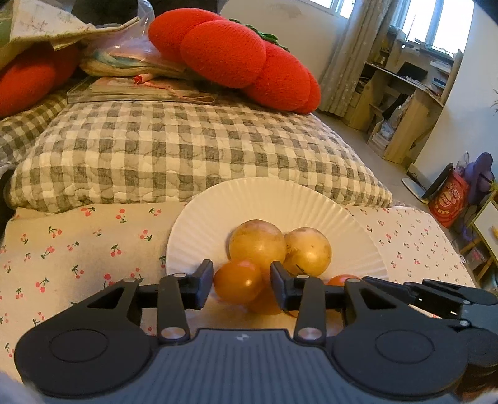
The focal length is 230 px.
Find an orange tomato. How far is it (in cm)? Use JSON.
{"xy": [237, 282], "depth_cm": 15.0}
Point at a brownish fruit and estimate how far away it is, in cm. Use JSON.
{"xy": [258, 241], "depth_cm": 19.0}
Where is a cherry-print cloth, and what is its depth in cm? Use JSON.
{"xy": [56, 260], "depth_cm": 17.0}
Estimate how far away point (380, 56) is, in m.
1.746
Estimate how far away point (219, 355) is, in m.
0.052
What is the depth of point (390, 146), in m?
1.580
